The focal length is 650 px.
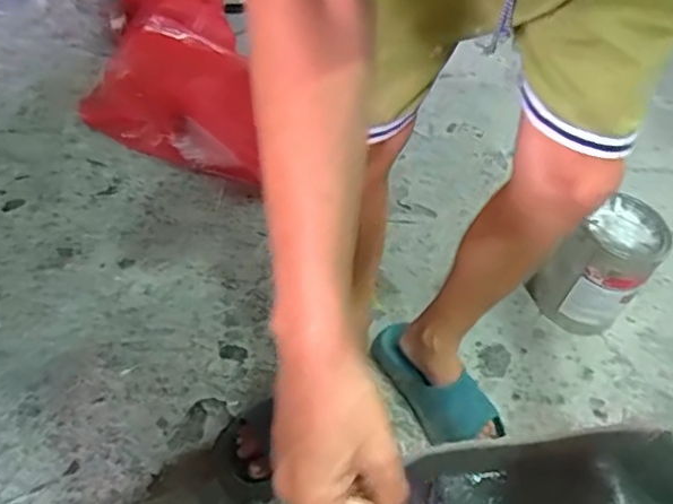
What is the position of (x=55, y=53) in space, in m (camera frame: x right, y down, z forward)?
(-0.607, -0.430, 1.406)

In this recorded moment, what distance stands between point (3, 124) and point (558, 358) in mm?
1121

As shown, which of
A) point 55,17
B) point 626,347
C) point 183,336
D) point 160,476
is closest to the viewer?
point 160,476

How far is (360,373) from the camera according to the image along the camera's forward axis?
0.365 metres

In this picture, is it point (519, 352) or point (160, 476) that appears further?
point (519, 352)

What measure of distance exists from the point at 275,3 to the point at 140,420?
2.359 feet

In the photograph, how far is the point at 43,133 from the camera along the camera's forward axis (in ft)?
4.094

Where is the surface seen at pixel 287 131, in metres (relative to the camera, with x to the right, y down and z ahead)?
(-0.027, -0.067, 0.361)

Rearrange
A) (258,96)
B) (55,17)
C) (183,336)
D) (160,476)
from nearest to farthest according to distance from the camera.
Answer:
1. (258,96)
2. (160,476)
3. (183,336)
4. (55,17)

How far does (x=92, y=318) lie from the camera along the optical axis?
3.298ft

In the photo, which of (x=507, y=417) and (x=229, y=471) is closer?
(x=229, y=471)

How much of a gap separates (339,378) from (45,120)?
112.7 centimetres

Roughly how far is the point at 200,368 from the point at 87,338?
6.97 inches

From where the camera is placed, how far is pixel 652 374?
112.6cm

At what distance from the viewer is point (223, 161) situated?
127.2 cm

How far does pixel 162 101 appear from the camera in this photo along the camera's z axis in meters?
1.346

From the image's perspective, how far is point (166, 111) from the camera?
1328 mm

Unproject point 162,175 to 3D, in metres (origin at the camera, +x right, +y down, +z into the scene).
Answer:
(-0.331, -0.145, 1.231)

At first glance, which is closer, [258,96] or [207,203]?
[258,96]

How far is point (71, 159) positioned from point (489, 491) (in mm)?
1008

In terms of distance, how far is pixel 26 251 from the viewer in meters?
1.054

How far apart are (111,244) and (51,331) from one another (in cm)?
19.2

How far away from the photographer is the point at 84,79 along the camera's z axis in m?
1.352
